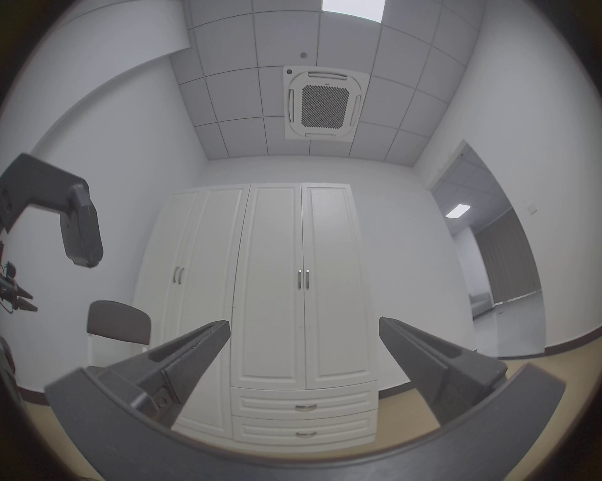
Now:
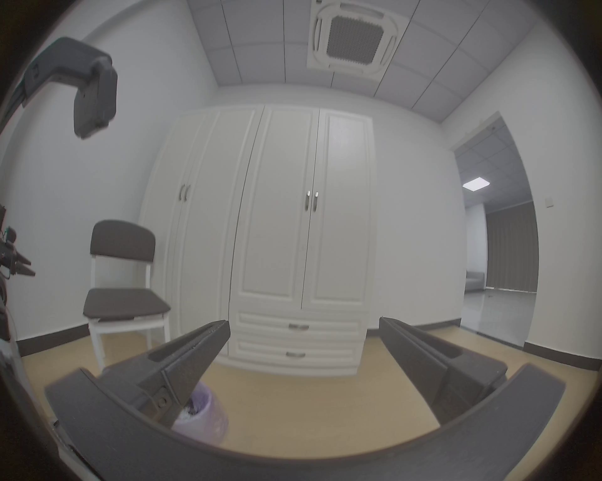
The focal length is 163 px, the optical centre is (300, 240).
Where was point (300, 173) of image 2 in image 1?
[290, 252]
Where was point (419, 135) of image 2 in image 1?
[396, 185]
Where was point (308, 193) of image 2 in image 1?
[300, 270]
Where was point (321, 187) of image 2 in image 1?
[311, 263]
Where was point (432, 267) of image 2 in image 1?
[436, 310]
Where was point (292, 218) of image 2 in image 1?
[286, 298]
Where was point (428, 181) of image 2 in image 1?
[413, 227]
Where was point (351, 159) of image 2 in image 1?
[337, 230]
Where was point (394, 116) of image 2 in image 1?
[370, 173]
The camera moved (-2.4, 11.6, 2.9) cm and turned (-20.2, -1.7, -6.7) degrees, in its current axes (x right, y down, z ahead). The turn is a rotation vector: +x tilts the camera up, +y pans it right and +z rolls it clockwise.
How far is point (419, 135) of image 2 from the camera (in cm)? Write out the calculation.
Same point in image 1: (396, 185)
Lens distortion: too large to triangulate
Estimated depth: about 164.7 cm
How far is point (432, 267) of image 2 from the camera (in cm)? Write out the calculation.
Same point in image 1: (436, 310)
Lens distortion: too large to triangulate
Estimated depth: about 145.5 cm
